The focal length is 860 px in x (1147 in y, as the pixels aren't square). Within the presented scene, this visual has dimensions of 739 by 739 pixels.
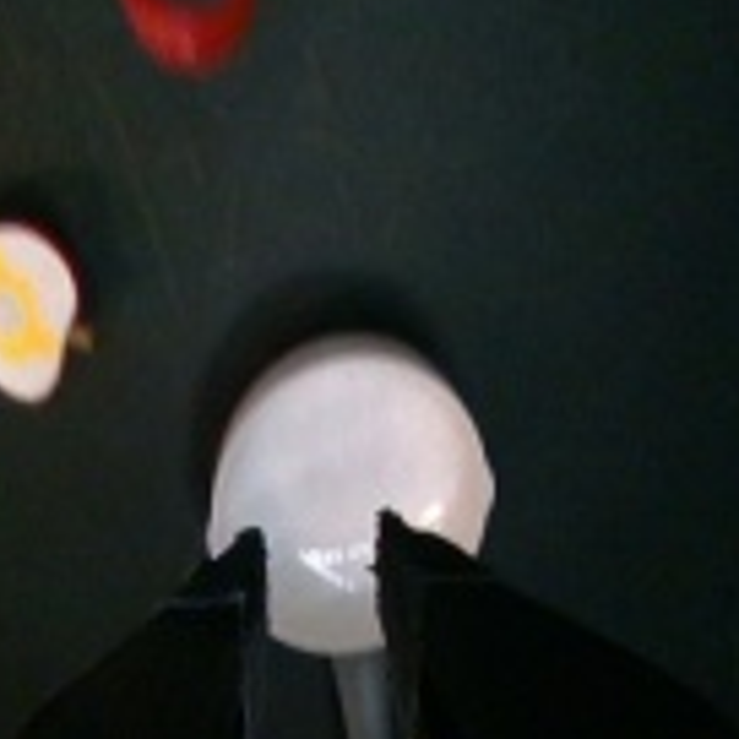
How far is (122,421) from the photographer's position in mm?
361

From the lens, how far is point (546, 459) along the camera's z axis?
40.2 cm

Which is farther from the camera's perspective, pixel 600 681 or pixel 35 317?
pixel 35 317

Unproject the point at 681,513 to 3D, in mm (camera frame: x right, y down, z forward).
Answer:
(150, 53, 426)

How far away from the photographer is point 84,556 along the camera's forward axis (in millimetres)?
380

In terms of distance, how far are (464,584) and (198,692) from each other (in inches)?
1.57

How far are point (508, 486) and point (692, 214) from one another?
0.117 meters

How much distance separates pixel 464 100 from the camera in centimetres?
34.2

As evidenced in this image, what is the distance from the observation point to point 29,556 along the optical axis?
14.77 inches

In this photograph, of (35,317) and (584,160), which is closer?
(35,317)

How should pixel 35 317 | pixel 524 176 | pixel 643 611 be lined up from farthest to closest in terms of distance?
pixel 643 611
pixel 524 176
pixel 35 317

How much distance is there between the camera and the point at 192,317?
0.351 m

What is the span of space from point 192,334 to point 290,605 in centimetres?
10.1

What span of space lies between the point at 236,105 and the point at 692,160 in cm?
18.5

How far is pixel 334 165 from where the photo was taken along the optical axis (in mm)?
341

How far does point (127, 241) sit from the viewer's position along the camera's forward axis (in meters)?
0.336

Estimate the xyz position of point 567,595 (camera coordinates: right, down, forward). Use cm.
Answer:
(9.8, 8.5, 43.2)

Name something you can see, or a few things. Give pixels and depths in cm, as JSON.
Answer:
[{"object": "white dish", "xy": [355, 470], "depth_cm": 36.3}]
